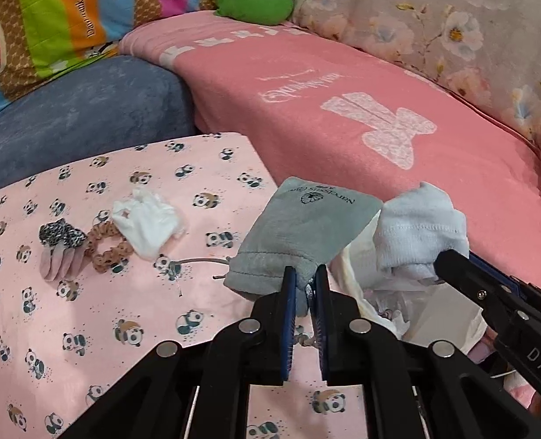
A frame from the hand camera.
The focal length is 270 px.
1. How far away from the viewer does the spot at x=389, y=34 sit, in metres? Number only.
0.757
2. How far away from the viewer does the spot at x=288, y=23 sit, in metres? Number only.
0.992
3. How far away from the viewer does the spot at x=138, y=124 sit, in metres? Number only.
0.608
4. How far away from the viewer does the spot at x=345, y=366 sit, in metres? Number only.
0.065
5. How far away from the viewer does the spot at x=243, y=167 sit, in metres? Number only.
0.421
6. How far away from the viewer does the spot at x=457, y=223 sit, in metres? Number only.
0.134
